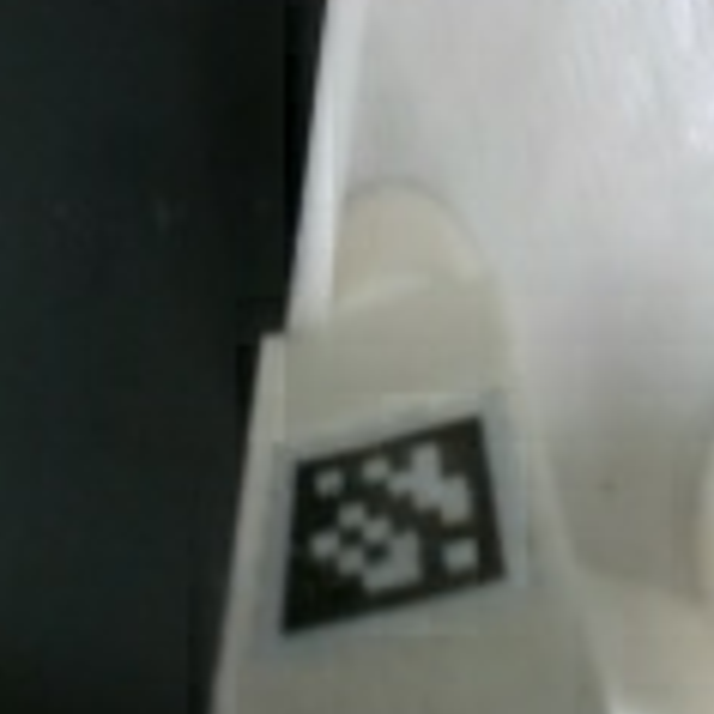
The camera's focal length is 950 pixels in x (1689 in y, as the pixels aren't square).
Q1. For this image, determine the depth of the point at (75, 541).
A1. 159 mm.

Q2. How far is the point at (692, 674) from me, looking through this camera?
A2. 146 mm.

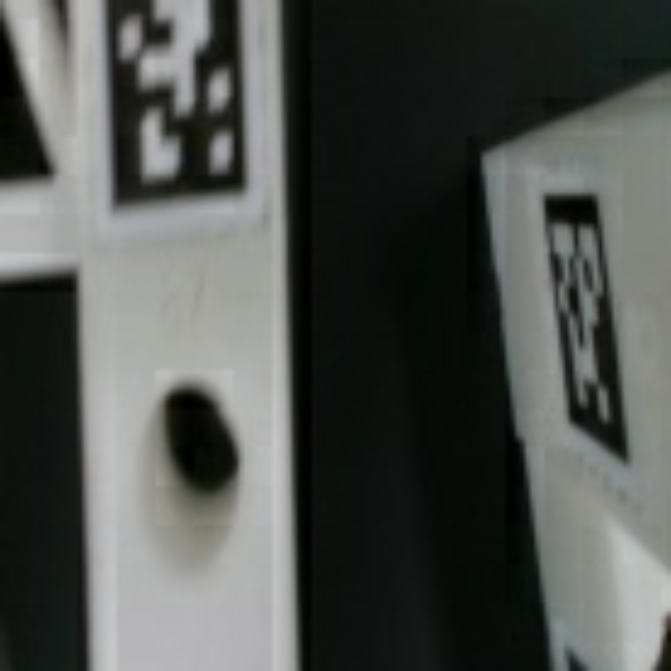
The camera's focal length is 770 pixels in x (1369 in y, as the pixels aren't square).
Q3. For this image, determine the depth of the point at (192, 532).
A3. 122 mm.

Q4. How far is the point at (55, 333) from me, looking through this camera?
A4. 138 mm.

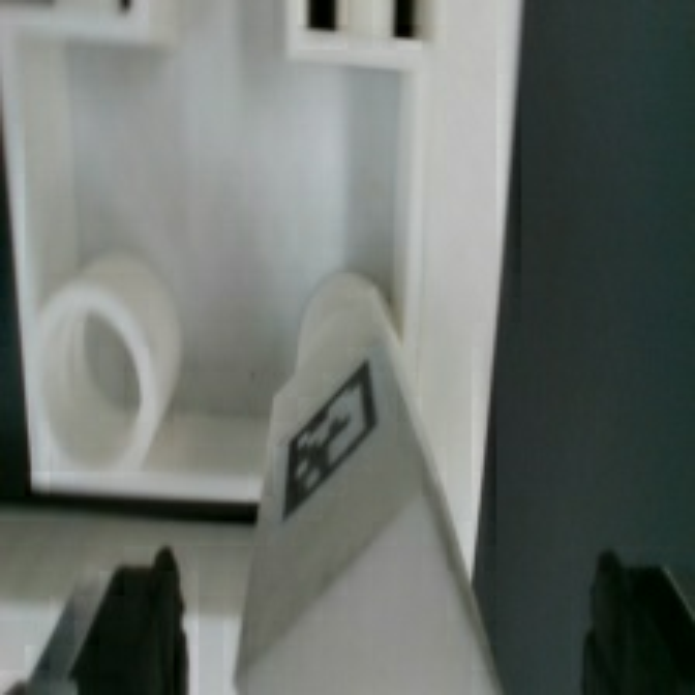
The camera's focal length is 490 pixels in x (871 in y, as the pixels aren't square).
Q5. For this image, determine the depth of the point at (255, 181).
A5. 148 mm.

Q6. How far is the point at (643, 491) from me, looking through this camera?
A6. 178 mm.

